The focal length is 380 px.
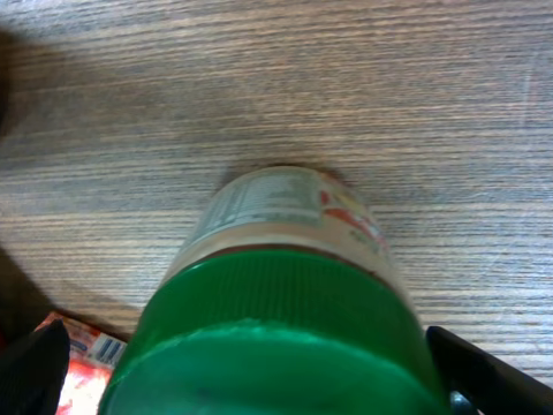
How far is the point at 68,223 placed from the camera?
5.74 inches

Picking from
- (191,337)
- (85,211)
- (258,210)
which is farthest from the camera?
(85,211)

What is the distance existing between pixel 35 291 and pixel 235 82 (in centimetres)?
13.0

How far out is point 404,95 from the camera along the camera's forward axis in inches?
4.77

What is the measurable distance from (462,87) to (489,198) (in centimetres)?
3.9

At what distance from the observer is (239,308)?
0.062 metres

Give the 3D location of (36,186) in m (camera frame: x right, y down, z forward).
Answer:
(-0.096, -0.009, 0.140)

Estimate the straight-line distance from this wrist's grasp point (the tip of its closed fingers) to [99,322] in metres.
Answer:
0.102

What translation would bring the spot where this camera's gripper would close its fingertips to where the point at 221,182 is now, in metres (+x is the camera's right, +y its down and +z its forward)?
(-0.012, -0.044, 0.041)

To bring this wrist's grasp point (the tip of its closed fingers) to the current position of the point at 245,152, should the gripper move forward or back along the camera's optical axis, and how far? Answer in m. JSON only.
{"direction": "forward", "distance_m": 0.036}

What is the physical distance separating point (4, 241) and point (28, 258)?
0.012m

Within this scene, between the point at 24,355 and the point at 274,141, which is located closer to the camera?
the point at 24,355

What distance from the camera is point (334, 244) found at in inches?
3.22

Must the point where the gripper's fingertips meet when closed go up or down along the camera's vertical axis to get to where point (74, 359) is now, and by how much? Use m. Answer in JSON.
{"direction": "down", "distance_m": 0.027}

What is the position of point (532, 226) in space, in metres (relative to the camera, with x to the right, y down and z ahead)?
(0.087, 0.006, 0.135)

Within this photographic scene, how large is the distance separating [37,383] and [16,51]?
0.110 metres

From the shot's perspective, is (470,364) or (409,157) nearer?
(470,364)

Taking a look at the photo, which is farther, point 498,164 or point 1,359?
point 498,164

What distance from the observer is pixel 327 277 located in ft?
0.231

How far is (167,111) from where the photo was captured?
4.99 inches

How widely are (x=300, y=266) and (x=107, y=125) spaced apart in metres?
0.097

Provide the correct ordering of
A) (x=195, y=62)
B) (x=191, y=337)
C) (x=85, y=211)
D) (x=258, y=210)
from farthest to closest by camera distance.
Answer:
(x=85, y=211)
(x=195, y=62)
(x=258, y=210)
(x=191, y=337)

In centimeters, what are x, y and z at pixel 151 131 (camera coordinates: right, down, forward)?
(-4.5, -2.7, 13.0)

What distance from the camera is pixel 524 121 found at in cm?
12.2

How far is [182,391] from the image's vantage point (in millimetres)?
61

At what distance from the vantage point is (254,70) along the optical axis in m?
0.121

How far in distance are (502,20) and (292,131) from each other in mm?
68
